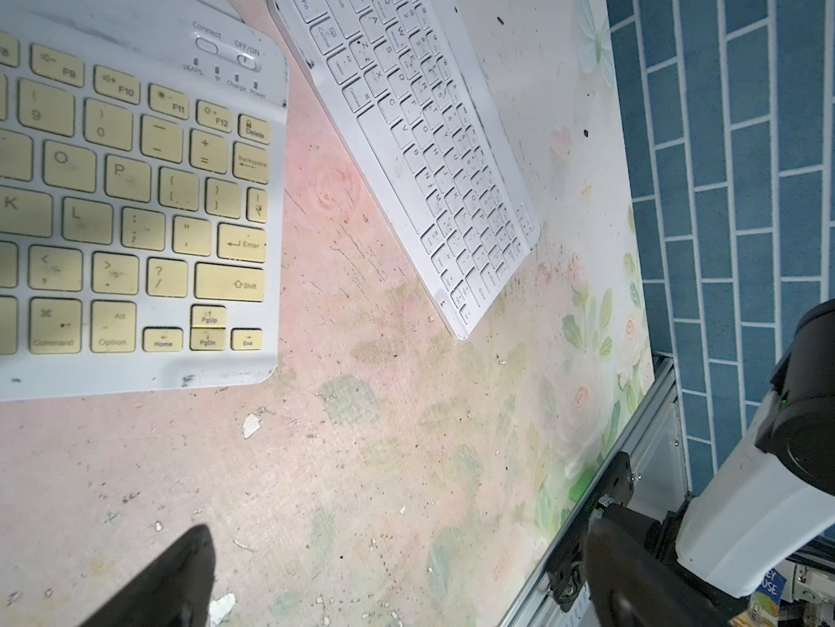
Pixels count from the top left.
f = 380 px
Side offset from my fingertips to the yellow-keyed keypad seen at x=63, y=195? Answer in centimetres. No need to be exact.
Left by 12 cm.
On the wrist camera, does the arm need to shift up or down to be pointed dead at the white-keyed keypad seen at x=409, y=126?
Up.
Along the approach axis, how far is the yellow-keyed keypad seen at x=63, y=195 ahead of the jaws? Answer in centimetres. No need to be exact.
Approximately 8 cm.
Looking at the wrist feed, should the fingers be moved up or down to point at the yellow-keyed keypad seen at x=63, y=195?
Up.
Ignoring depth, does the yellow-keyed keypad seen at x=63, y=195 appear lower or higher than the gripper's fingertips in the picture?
Higher.
